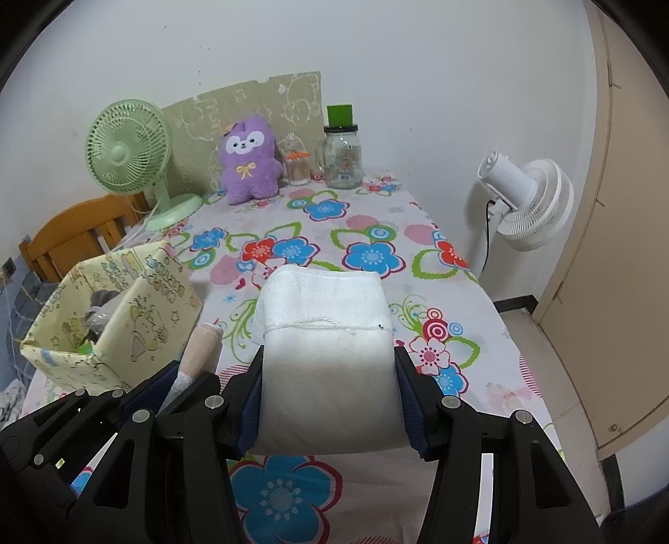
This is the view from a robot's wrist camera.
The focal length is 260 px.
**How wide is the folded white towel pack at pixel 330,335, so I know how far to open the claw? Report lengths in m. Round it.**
around 0.06 metres

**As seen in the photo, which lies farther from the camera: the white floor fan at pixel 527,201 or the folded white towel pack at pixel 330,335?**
the white floor fan

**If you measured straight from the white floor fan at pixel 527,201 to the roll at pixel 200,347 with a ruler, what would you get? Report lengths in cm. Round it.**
around 74 centimetres

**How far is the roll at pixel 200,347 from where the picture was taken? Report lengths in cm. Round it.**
around 13 centimetres

